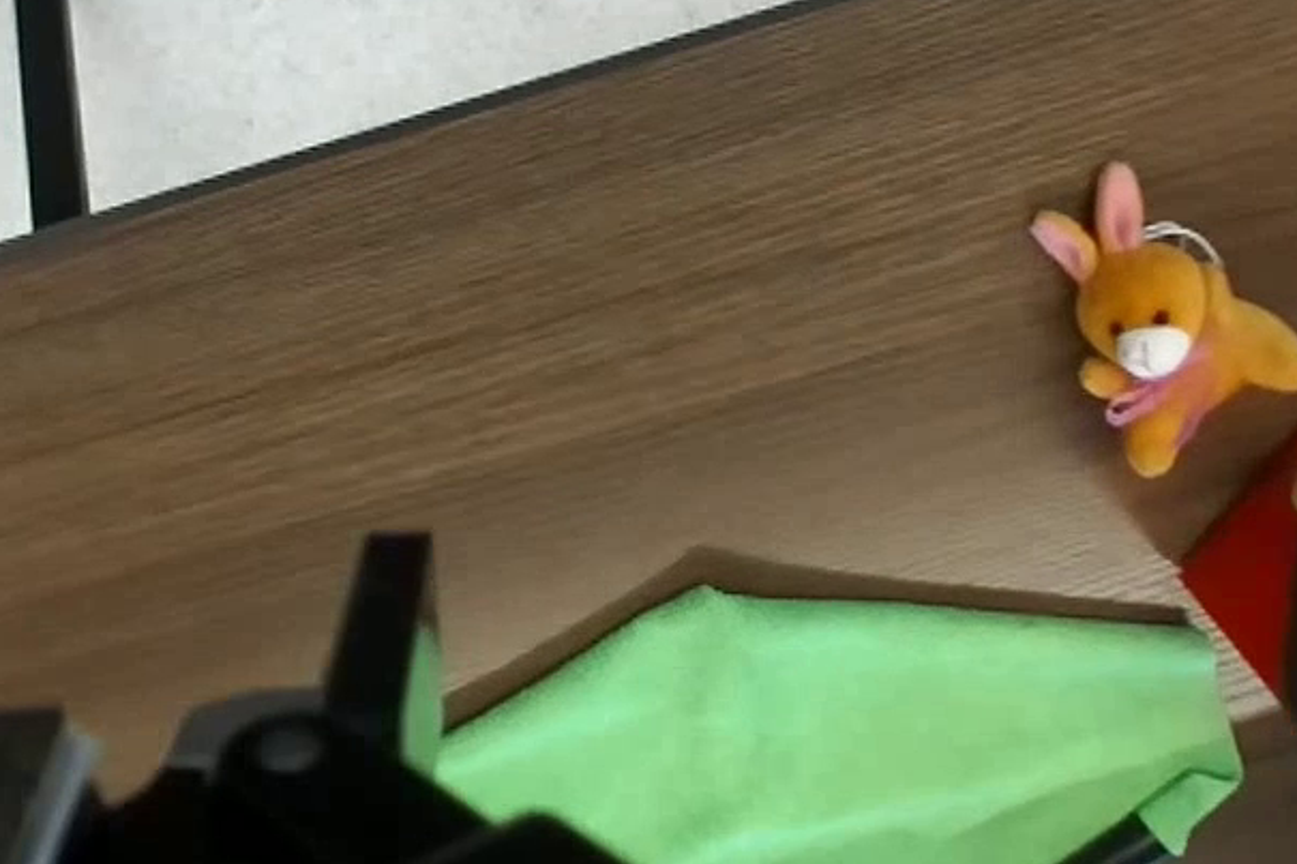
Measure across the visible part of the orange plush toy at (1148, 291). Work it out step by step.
Physical size: about 6.8 cm
Edges: (1095, 203), (1217, 404)
Size in pixels = sqrt((1217 - 1095)^2 + (404 - 203)^2) = 235 px
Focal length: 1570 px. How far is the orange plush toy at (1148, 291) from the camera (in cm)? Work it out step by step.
Depth = focal length * physical size / size in pixels = 1570 * 6.8 / 235 = 45.4 cm
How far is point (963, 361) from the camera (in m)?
0.483
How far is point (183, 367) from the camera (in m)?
0.465
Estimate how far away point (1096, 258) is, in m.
0.460
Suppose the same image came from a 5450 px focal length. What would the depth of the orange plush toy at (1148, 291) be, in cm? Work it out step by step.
Depth = focal length * physical size / size in pixels = 5450 * 6.8 / 235 = 157.7 cm
